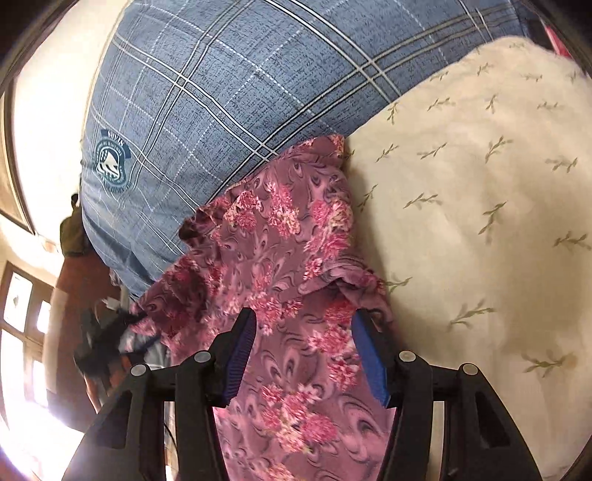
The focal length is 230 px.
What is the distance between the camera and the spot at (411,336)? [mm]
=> 110 millimeters.
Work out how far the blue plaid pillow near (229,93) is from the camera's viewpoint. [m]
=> 0.206 meters.
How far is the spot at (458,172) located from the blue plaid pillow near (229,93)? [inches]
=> 9.6 inches.
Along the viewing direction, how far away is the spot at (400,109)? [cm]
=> 17.5 centimeters.
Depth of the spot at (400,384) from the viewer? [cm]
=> 6.4 centimeters.
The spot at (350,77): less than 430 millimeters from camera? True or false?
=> True.
